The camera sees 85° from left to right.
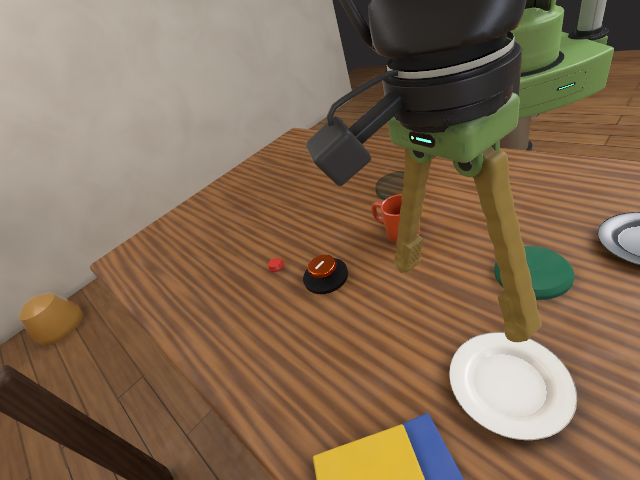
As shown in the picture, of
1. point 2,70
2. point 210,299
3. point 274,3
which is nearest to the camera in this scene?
point 210,299

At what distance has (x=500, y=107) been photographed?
0.582ft

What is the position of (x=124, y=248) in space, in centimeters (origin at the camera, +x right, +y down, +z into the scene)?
(-56.0, 2.4, 100.2)

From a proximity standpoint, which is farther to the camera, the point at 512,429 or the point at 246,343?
the point at 246,343

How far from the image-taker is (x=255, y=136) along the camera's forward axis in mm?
3030

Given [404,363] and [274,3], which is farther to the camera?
[274,3]

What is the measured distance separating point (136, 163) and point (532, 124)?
272.1 cm

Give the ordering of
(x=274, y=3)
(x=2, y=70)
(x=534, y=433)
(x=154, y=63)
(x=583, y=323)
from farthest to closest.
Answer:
(x=274, y=3), (x=154, y=63), (x=2, y=70), (x=583, y=323), (x=534, y=433)

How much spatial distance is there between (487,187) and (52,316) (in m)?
2.428

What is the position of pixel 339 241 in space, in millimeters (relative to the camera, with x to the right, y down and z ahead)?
(42, 3, 759)

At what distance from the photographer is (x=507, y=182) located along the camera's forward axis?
20.6cm

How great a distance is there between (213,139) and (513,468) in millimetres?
2805

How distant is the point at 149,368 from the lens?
5.491 ft

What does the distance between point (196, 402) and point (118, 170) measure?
167.0cm

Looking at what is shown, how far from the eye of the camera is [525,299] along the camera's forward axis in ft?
0.775

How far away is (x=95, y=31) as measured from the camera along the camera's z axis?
2.058 m

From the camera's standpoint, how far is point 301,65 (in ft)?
10.399

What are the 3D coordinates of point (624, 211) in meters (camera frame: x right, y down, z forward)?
(0.529, -0.049, 0.607)

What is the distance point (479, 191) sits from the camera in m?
0.209

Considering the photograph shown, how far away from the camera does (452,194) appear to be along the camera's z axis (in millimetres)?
775

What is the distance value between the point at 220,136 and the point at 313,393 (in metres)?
2.638

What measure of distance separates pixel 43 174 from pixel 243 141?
1.403 metres

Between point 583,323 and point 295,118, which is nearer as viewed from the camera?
point 583,323
